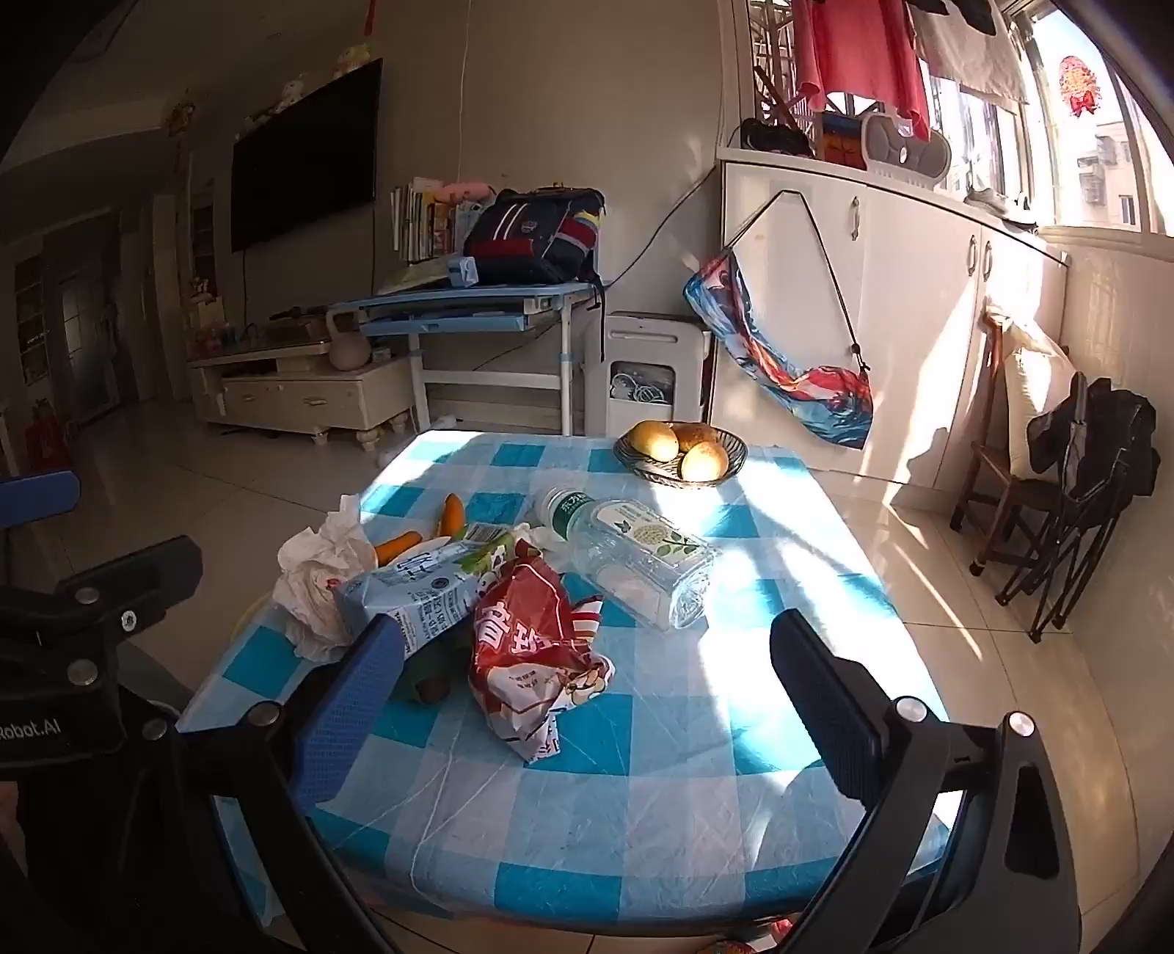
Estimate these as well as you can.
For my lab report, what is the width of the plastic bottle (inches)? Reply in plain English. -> A grasp on the plastic bottle requires a jaw opening of about 2.7 in.
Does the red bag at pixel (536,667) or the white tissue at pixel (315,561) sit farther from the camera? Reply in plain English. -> For the red bag at pixel (536,667) versus the white tissue at pixel (315,561), the deeper object is the white tissue.
